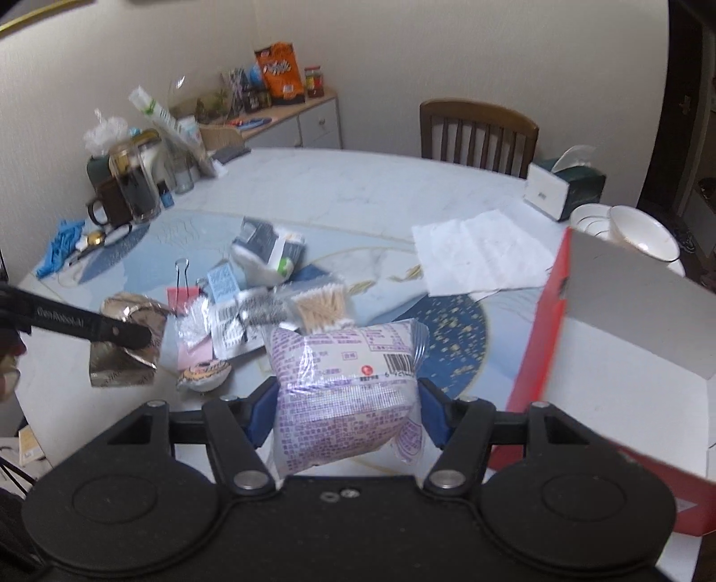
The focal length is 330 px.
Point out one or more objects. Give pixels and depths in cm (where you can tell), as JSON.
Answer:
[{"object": "wooden chair", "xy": [479, 134], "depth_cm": 106.7}, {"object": "clear snack packet", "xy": [349, 372]}, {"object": "tissue box", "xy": [560, 188], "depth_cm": 42.4}, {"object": "glass jar", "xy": [134, 184]}, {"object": "brown mug", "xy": [108, 202], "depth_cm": 54.6}, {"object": "paper sheet", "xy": [475, 255], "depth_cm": 40.6}]

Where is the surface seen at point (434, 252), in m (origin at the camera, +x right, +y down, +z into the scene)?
(0.109, -0.070, 0.420)

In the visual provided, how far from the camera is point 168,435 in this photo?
0.068 m

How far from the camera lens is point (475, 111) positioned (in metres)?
0.986

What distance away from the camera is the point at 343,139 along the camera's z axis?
1.329 meters

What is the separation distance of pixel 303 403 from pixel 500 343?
0.258 meters

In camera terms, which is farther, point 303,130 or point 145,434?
point 303,130

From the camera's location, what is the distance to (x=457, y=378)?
29.2 centimetres

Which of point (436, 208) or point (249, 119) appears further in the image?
point (249, 119)

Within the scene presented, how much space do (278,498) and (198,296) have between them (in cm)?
35.6

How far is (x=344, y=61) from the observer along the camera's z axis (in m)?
1.063

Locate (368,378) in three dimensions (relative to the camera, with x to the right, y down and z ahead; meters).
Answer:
(0.007, 0.027, 0.125)

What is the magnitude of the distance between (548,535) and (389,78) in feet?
4.509

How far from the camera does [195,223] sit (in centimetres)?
54.5

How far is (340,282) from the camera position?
38.7cm

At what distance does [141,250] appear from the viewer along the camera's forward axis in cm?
50.9

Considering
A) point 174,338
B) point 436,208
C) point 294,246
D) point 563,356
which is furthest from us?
point 436,208

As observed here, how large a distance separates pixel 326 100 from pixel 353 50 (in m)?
0.242
